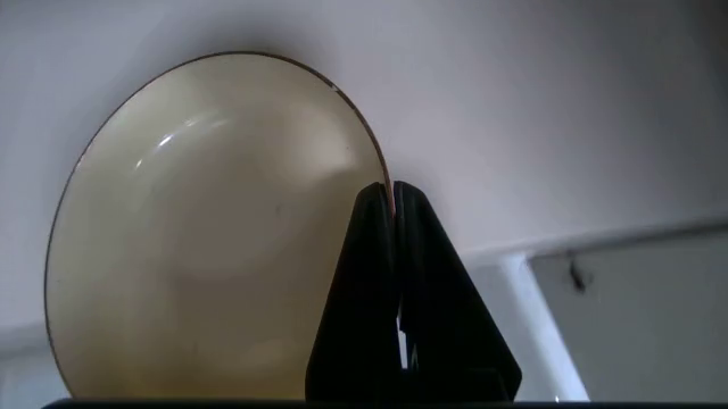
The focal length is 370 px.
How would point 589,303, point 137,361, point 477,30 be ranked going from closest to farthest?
1. point 137,361
2. point 477,30
3. point 589,303

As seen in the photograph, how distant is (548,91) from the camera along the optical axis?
0.19 m

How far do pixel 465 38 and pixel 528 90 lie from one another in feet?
0.15

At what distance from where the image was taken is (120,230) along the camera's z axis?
0.17 metres

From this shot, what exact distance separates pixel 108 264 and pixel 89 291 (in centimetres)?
1.3

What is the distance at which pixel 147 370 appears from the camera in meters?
0.15

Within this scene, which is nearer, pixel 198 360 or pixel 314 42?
pixel 198 360

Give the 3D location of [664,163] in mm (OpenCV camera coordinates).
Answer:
(140, -18, 173)

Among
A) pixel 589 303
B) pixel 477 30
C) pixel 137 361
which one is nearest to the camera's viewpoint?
pixel 137 361

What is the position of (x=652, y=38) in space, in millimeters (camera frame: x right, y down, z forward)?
(143, -82, 184)

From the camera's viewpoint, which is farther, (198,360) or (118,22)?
(118,22)

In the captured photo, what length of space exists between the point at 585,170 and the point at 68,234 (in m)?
0.23

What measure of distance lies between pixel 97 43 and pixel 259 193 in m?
0.17

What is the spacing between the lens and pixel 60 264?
154 millimetres

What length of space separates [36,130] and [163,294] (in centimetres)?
15.0

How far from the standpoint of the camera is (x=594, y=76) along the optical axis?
0.19m

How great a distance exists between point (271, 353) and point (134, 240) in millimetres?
82

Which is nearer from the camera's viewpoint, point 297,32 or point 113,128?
point 113,128

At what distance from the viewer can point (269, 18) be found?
0.742 feet

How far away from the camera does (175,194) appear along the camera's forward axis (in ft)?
0.58

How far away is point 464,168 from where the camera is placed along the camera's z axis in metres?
0.19

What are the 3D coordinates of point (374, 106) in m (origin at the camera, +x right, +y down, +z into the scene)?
(0.006, -0.053, 0.203)

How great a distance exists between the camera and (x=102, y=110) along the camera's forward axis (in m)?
0.22
